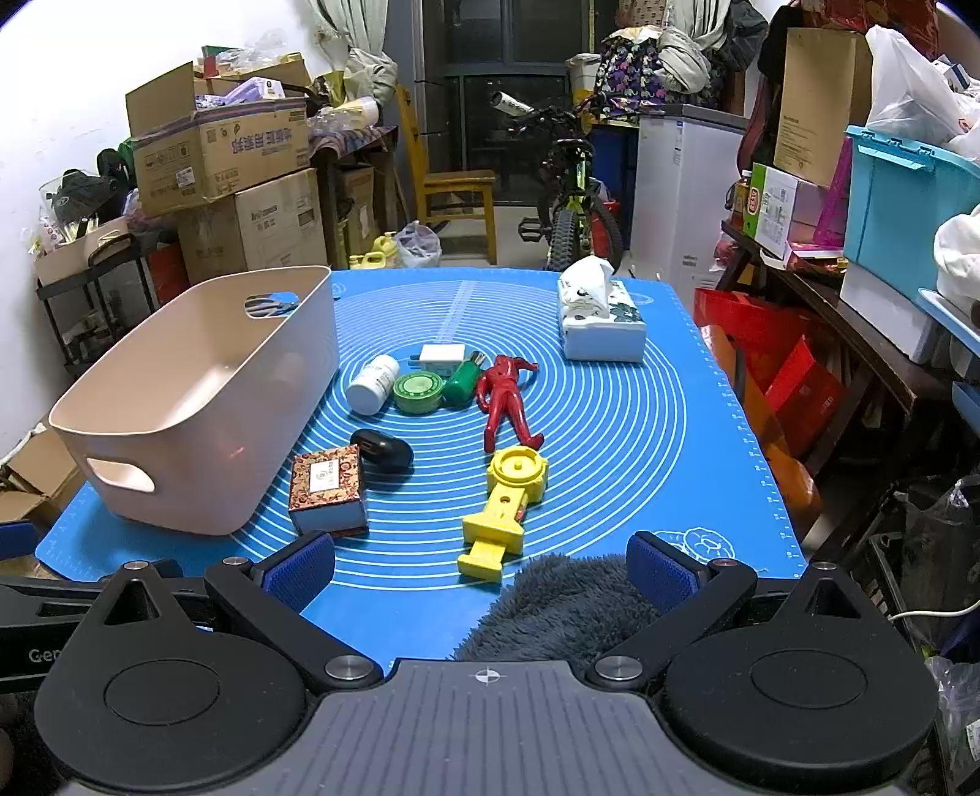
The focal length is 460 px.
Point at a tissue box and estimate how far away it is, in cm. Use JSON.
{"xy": [617, 338], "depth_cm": 48.1}
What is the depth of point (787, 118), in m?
0.770
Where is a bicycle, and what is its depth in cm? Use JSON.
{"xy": [566, 236], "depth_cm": 92.3}
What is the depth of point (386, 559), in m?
0.302
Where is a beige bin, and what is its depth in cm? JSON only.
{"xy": [182, 427], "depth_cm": 23.6}
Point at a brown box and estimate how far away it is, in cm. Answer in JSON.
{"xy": [328, 479], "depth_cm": 31.2}
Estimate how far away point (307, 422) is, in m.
0.426
